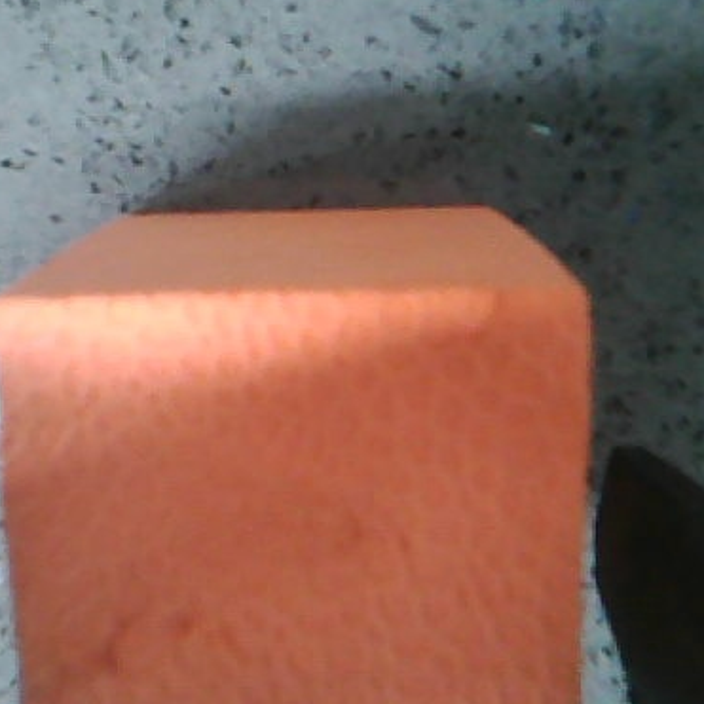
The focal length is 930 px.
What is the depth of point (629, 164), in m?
0.149
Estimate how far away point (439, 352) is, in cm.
9.2
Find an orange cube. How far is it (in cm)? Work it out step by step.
Location: (293, 431)
Edge pixels: (4, 478), (585, 478)
Apparent span = 585 − 4 = 581 px
Physical span ≈ 5.9 cm
Distance from the camera = focal length × physical span ÷ apparent span = 930 × 5.9 ÷ 581 = 9.4 cm
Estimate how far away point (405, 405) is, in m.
0.093
